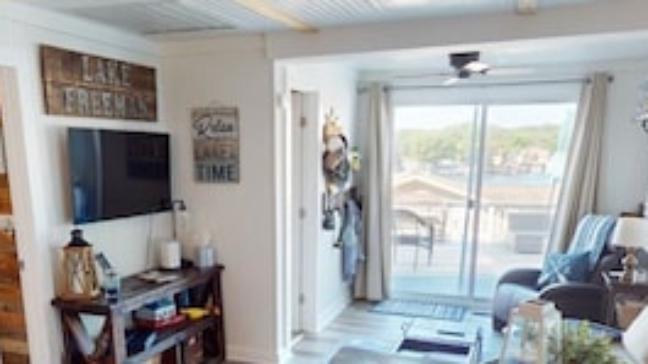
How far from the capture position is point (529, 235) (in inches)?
237

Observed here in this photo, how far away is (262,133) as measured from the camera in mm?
4085

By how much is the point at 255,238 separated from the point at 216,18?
1518mm

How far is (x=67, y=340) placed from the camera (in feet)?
10.8

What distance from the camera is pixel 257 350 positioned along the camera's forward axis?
13.9 ft

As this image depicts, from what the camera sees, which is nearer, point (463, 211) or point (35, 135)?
point (35, 135)

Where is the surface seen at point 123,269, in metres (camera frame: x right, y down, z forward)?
(-1.42, 0.64, 3.84)

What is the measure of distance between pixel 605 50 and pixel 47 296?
14.8 feet

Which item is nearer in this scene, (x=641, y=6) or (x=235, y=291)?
(x=641, y=6)

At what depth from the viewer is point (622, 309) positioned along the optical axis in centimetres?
375

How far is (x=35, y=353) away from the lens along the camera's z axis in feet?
10.4

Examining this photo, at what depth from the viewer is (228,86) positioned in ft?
13.7

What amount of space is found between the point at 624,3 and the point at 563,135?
272cm

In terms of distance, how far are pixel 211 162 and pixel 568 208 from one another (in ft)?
11.5

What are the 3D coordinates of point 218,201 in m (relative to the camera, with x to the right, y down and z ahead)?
(-0.81, 0.18, 4.24)

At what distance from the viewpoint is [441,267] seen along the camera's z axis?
20.7 ft

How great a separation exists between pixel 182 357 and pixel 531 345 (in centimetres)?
295

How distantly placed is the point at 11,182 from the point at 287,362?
7.75ft

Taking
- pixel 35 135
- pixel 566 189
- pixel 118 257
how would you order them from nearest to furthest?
1. pixel 35 135
2. pixel 118 257
3. pixel 566 189

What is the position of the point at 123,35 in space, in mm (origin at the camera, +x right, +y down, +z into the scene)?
(-1342, -921, 3877)

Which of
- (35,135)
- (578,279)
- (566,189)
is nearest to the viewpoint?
(35,135)

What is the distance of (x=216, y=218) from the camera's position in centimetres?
426

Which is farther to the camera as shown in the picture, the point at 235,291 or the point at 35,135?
the point at 235,291
